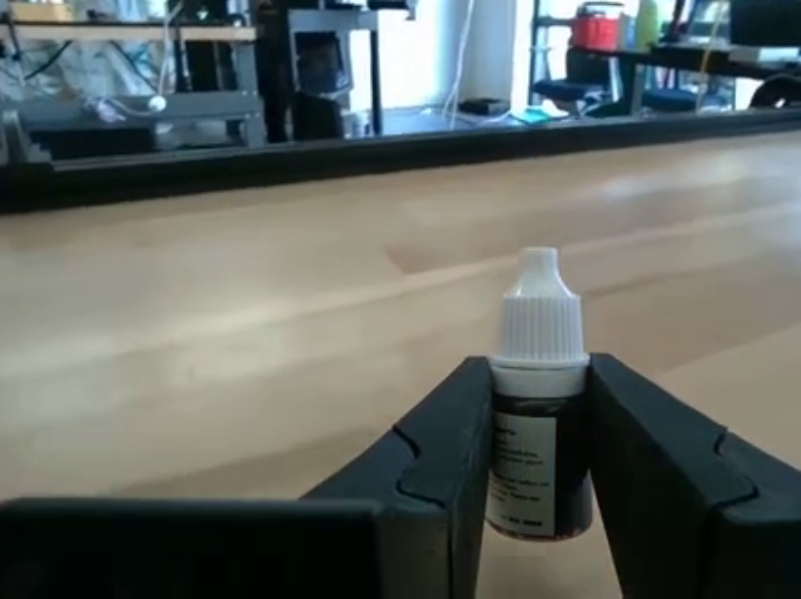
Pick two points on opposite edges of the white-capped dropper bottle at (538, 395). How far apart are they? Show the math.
Physical size ≈ 4.8 cm
Opposite edges: (538, 249), (538, 540)
Apparent size = 540 − 249 = 291 px
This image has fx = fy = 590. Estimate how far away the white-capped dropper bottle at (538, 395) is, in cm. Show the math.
Depth = focal length × physical size / apparent size = 590 × 4.8 / 291 = 9.7 cm
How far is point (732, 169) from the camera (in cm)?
40.3
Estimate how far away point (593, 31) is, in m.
2.721
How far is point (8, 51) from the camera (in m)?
2.606
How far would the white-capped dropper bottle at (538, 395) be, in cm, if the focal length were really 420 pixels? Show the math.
Depth = focal length × physical size / apparent size = 420 × 4.8 / 291 = 6.9 cm
